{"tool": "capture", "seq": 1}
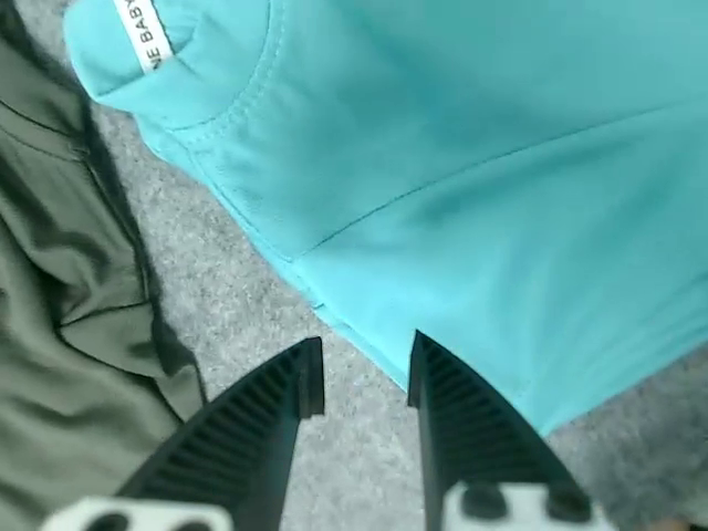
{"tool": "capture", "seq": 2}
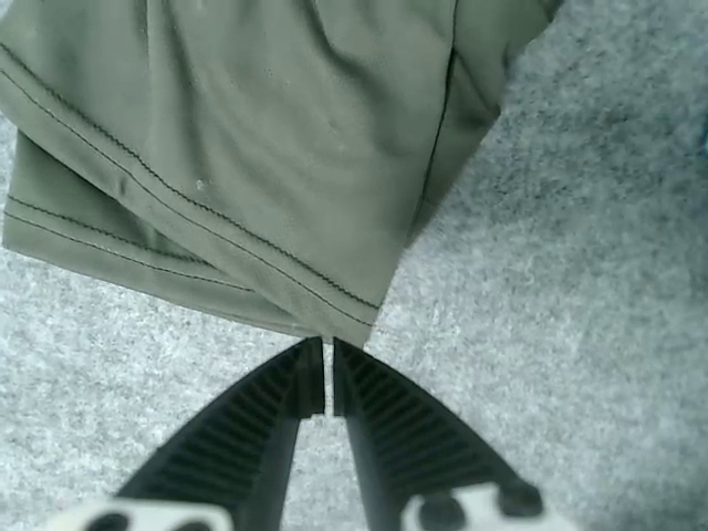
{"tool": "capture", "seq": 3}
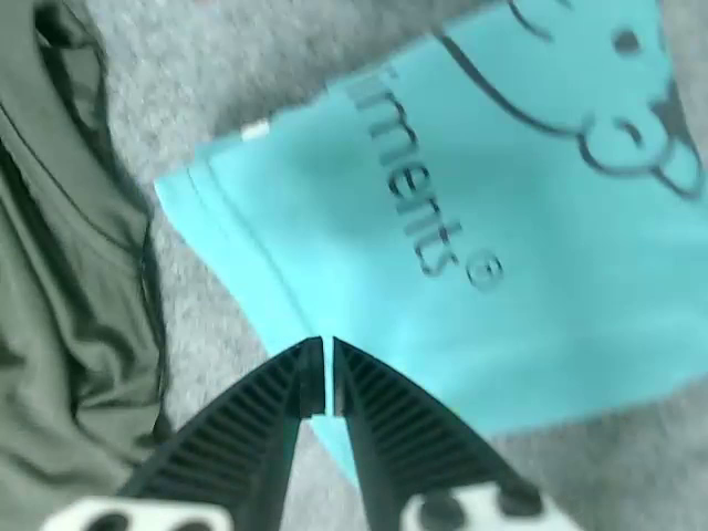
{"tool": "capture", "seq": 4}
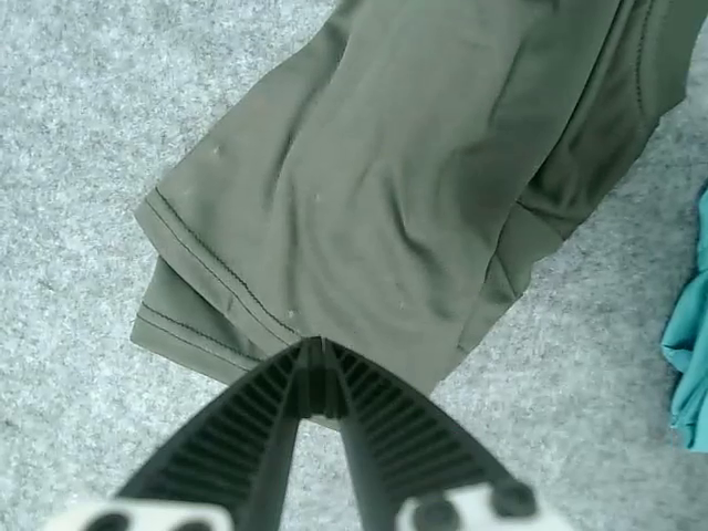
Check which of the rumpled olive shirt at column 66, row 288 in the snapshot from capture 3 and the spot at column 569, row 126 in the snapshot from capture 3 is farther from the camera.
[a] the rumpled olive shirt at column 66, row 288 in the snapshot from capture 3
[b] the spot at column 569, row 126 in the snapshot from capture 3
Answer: [a]
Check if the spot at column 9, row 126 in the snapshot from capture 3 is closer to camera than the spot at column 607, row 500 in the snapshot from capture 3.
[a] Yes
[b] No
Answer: [a]
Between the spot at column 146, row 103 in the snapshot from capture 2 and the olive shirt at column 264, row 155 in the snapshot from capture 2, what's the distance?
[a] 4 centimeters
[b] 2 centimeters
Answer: [a]
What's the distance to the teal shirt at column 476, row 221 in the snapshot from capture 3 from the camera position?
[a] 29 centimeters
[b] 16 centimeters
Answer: [b]
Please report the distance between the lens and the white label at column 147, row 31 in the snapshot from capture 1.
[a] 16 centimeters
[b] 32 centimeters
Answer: [a]
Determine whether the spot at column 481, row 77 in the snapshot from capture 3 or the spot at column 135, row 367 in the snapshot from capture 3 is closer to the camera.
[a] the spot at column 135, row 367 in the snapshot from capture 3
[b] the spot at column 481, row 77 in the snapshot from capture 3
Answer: [b]
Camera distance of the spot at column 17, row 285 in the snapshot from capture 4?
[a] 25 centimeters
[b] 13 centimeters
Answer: [a]
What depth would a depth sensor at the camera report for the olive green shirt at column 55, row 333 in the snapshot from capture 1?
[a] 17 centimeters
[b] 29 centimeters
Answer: [a]
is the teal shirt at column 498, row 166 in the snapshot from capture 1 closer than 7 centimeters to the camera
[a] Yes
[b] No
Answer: [b]
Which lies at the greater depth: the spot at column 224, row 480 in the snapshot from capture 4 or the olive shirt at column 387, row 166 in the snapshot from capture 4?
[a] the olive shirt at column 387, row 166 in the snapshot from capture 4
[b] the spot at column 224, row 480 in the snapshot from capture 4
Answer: [a]
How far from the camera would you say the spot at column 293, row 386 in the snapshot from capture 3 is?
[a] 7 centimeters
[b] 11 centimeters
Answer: [b]
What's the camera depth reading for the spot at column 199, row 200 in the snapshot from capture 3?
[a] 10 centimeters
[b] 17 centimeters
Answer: [b]
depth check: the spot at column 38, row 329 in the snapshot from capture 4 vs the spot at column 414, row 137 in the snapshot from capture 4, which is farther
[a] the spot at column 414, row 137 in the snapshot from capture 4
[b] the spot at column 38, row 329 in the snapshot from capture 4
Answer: [b]
